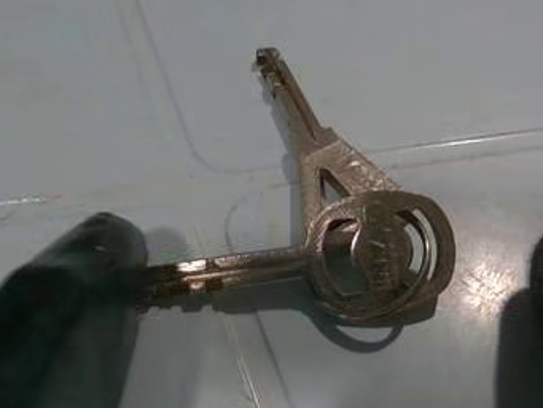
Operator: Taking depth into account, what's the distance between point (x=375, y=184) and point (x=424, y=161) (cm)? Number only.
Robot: 1.4
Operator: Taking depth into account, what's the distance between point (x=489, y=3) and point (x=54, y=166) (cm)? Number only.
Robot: 11.6
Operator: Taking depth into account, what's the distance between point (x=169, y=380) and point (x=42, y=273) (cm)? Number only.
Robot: 3.4
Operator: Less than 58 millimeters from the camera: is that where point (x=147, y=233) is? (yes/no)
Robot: No.
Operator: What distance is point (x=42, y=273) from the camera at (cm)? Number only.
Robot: 7.9
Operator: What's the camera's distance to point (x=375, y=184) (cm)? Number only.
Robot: 12.5
